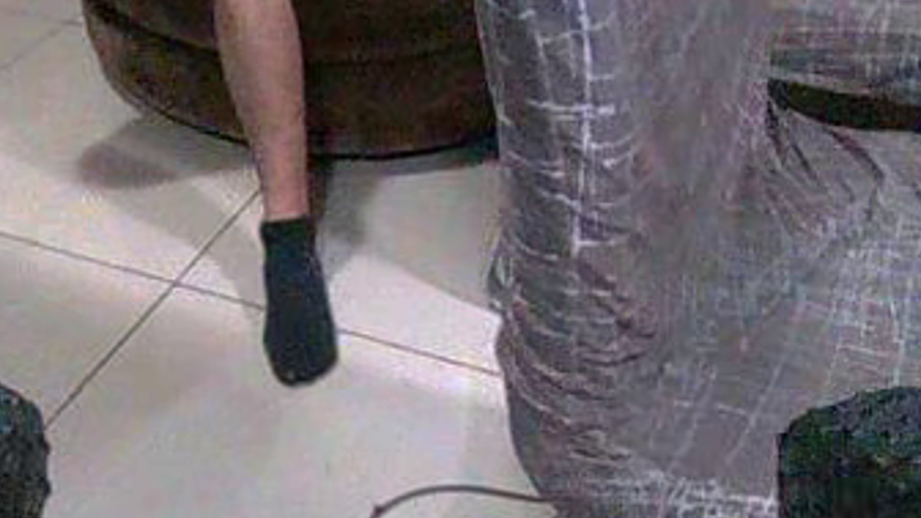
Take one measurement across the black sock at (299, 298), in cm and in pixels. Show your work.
Actual size ≈ 19.9 cm
Edge pixels: (298, 217), (302, 384)
Size in pixels = √((302 − 298)² + (384 − 217)²) = 167 px
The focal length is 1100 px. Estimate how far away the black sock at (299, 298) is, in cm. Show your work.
Depth = focal length × actual size / size in pixels = 1100 × 19.9 / 167 = 131.1 cm
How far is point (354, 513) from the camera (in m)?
1.078
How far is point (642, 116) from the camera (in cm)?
51.4
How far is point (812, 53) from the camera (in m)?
0.936
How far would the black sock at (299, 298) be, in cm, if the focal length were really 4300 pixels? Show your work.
Depth = focal length × actual size / size in pixels = 4300 × 19.9 / 167 = 512.4 cm
